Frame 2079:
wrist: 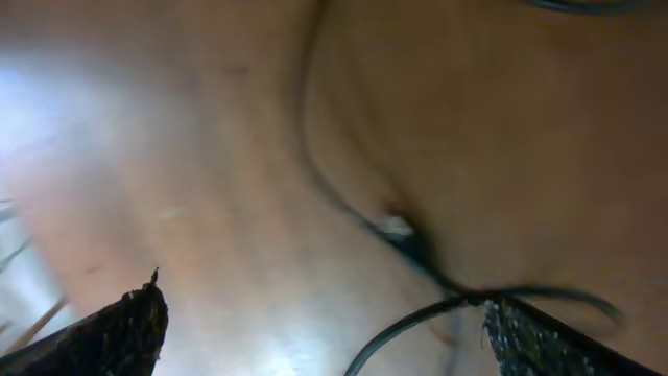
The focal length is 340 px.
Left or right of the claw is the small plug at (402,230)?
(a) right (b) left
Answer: (a)
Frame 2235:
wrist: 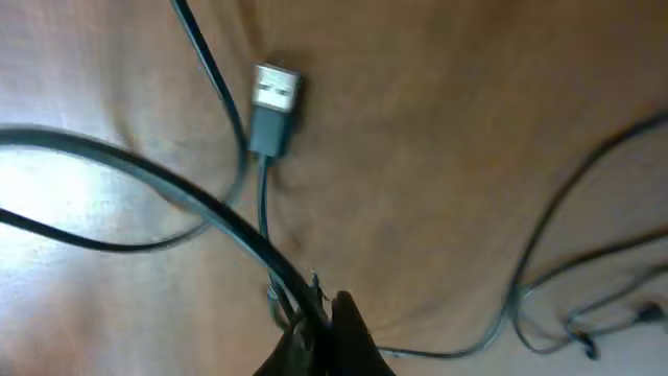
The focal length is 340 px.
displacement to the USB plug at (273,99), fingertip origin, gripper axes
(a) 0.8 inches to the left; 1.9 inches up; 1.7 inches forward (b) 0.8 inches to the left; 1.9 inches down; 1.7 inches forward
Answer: (a)
